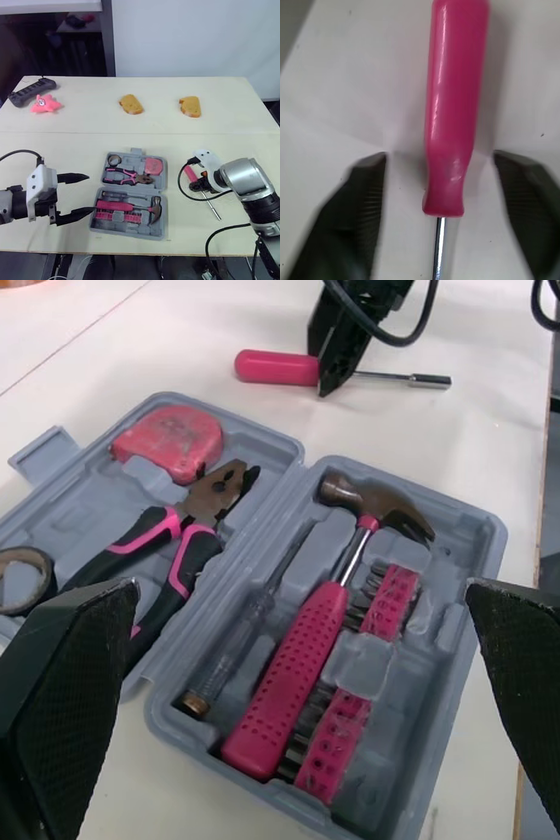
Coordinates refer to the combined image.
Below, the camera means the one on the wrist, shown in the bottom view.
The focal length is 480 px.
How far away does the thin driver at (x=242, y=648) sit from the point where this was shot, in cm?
I'd say 22.4 cm.
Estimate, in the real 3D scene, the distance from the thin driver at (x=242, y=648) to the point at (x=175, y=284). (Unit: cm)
My estimate is 41.7 cm.
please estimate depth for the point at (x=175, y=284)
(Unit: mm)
I'd say 472 mm.
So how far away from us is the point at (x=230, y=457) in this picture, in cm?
The camera is 30.2 cm from the point at (x=230, y=457).
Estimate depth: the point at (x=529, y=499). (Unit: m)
0.315 m from the camera.
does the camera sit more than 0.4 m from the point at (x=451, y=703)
no
